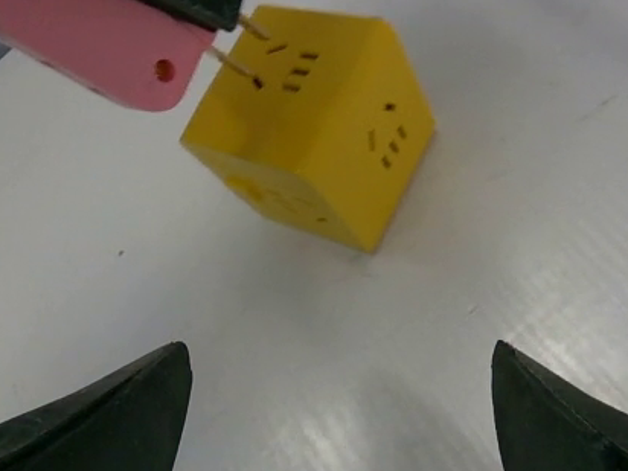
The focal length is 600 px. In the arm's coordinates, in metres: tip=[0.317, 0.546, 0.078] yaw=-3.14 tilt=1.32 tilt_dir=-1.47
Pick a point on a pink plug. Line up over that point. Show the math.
Pink plug: at (121, 46)
Going straight down, the gripper lands at: (411, 411)
Gap right in the picture ≈ -0.037 m
Gap up in the picture ≈ 0.070 m
Picture right, in the arm's axes = (cos(yaw), sin(yaw)) = (cos(-3.14), sin(-3.14)) = (-1.000, -0.002)
Picture up, in the arm's axes = (-sin(yaw), cos(yaw)) = (0.002, -1.000)
Move = gap right × picture right + gap up × picture up = -0.037 × (-1.000, -0.002) + 0.070 × (0.002, -1.000) = (0.037, -0.070) m
Goal = tip + move = (0.317, 0.546) + (0.037, -0.070) = (0.354, 0.476) m
Distance to move = √(0.037² + (-0.070)²) = 0.079 m
Lined up before moving (within 0.02 m)? 0.079 ≥ 0.02, so no
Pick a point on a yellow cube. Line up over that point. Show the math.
Yellow cube: at (320, 144)
Going straight down, the gripper lands at: (411, 411)
Gap right in the picture ≈ -0.007 m
Gap up in the picture ≈ 0.069 m
Picture right, in the arm's axes = (cos(yaw), sin(yaw)) = (cos(-3.14), sin(-3.14)) = (-1.000, -0.002)
Picture up, in the arm's axes = (-sin(yaw), cos(yaw)) = (0.002, -1.000)
Move = gap right × picture right + gap up × picture up = -0.007 × (-1.000, -0.002) + 0.069 × (0.002, -1.000) = (0.007, -0.069) m
Goal = tip + move = (0.317, 0.546) + (0.007, -0.069) = (0.324, 0.477) m
Distance to move = √(0.007² + (-0.069)²) = 0.069 m
Lined up before moving (within 0.02 m)? 0.069 ≥ 0.02, so no
